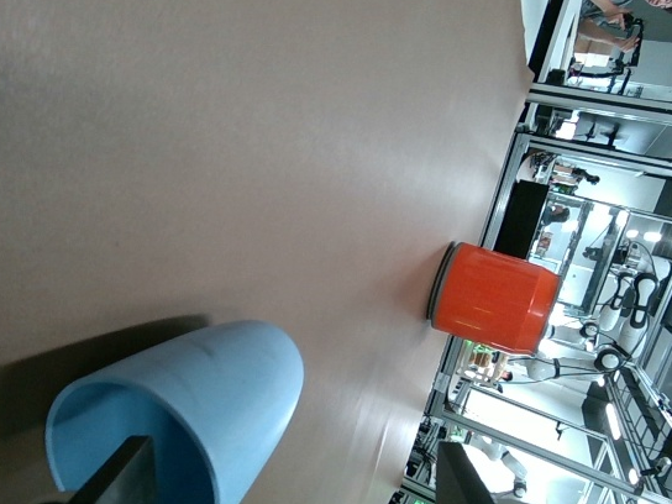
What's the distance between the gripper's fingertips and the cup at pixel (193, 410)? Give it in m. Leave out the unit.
0.041
